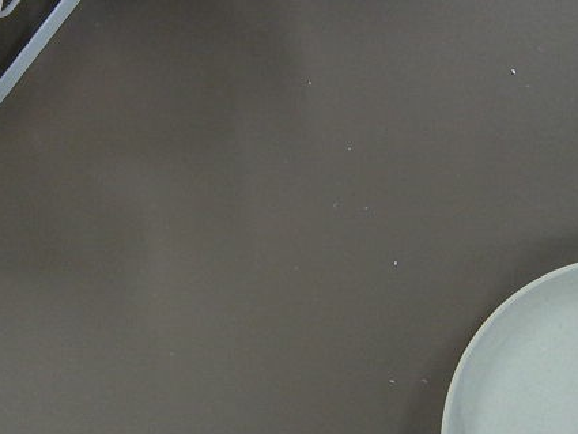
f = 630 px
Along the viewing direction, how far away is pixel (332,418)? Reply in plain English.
Maybe 0.353 meters.

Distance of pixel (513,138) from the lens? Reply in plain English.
Looks like 0.370 meters.

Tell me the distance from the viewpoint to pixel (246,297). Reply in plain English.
0.360 meters, roughly.

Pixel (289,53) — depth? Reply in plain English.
Roughly 0.376 meters from the viewpoint.

